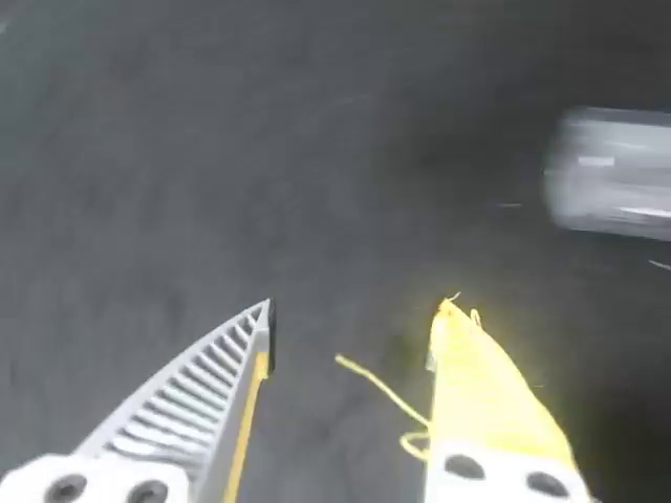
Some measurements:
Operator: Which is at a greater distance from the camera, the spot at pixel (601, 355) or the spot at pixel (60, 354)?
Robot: The spot at pixel (60, 354).
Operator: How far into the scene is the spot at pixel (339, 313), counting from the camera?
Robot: Around 8.4 inches.
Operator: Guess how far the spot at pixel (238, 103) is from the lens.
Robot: Around 8.5 inches.
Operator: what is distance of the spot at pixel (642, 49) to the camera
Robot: Around 7.0 inches.
